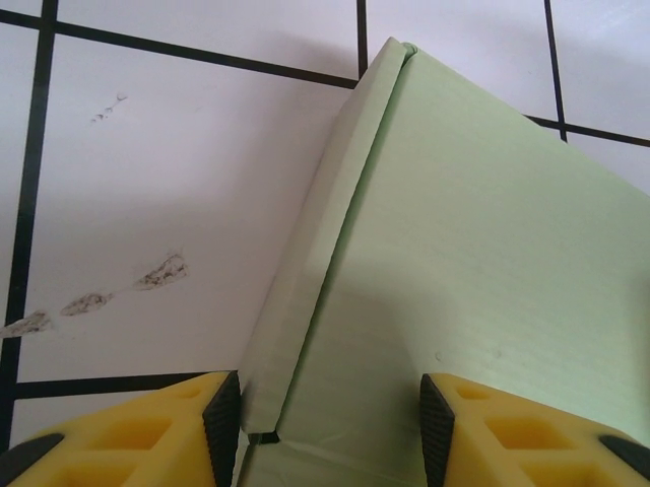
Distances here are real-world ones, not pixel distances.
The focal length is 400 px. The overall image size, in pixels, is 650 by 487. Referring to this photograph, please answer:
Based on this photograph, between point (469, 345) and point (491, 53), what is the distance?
0.447 feet

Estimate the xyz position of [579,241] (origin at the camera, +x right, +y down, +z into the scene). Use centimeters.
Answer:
(7.5, -0.1, 11.7)

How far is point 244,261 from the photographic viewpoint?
0.12 metres

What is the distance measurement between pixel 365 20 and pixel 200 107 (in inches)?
2.93

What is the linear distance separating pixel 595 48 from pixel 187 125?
0.666 feet

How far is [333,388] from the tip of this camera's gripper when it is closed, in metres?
0.008

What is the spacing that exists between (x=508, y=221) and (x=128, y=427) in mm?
101

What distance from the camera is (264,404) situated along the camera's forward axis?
0.272 feet

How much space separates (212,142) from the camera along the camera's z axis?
0.12 meters

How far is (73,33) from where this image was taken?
11.6 cm

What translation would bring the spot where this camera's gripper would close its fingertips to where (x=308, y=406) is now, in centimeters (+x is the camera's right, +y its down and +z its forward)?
(-0.5, 0.0, -0.9)

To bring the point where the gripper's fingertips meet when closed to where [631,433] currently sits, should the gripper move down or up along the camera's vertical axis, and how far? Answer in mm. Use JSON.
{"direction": "down", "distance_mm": 19}

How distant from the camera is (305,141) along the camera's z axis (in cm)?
13.6

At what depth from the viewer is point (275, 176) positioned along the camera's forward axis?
0.13 m

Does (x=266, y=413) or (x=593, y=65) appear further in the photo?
(x=593, y=65)

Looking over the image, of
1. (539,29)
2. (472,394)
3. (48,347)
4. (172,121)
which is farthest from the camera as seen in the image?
(539,29)

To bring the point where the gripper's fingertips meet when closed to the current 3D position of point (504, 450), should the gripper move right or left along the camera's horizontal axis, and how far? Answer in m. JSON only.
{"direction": "right", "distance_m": 0.026}

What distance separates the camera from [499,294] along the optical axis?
10.5 centimetres

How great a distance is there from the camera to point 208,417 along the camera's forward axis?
0.07 meters

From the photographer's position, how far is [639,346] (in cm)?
11.8

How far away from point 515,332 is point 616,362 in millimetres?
37

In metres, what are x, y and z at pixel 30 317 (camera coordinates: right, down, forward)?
(-0.074, 0.018, 0.101)

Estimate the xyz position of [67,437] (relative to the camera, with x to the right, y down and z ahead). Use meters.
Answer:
(-0.041, 0.031, 0.064)

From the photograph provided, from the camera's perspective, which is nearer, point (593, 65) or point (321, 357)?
point (321, 357)

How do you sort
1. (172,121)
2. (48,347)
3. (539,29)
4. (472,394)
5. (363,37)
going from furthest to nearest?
1. (539,29)
2. (363,37)
3. (172,121)
4. (48,347)
5. (472,394)
